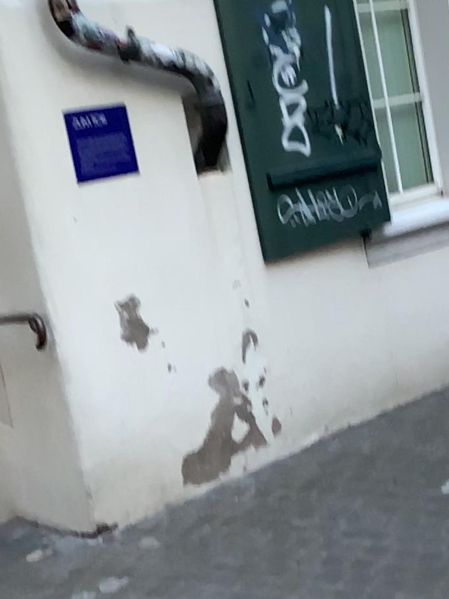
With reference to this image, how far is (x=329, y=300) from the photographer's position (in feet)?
15.7

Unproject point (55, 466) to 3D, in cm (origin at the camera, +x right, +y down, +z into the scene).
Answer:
(-69, 68, 439)

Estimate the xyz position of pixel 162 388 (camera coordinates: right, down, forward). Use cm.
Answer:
(-24, 35, 423)

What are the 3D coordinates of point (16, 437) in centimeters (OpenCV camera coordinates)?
(-86, 57, 446)

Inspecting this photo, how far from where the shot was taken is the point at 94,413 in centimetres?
404

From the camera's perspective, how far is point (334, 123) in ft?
15.5

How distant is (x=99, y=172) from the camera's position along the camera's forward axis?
159 inches

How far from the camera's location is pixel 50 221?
3.94m

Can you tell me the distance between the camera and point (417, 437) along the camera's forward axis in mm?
4438

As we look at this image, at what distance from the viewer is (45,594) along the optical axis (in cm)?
356

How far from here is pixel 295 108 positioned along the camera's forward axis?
4.61 m

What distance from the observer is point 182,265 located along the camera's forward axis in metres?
4.29
